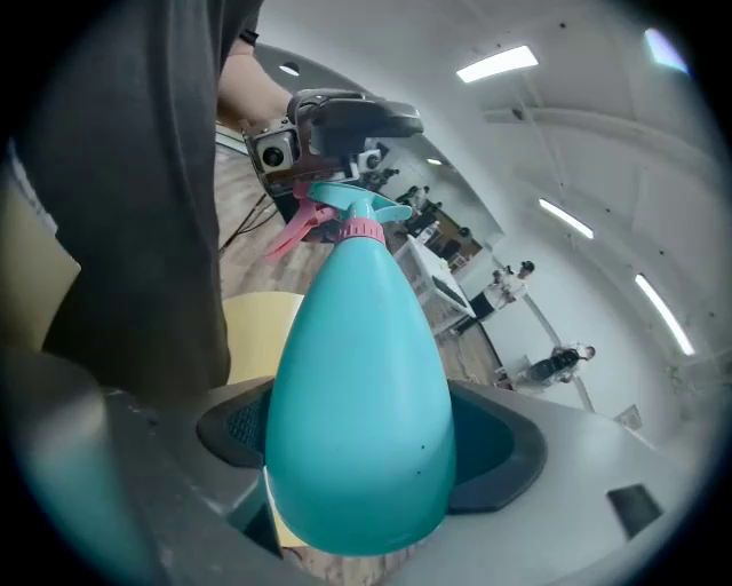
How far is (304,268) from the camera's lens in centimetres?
172.0

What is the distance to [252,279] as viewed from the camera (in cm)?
128.6

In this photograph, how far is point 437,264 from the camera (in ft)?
5.62

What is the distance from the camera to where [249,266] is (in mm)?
1355

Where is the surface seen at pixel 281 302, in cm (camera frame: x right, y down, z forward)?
(-23.8, 3.2, 47.1)

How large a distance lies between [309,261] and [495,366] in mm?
4207

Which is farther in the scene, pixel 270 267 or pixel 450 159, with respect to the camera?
pixel 450 159

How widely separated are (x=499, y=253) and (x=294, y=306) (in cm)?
553.5

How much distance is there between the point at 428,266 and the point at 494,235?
14.660ft

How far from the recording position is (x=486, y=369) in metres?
2.75

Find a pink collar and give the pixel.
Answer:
(360, 230)

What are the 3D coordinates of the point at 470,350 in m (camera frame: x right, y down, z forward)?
(1.950, 1.085, 2.798)

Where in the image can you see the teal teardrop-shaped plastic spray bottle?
[360, 390]

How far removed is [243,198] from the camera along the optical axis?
1.95 metres

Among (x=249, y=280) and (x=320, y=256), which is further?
(x=320, y=256)

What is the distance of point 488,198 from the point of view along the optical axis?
3.45 metres

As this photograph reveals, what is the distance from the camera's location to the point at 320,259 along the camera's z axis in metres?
1.96

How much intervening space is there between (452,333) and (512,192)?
12.681ft
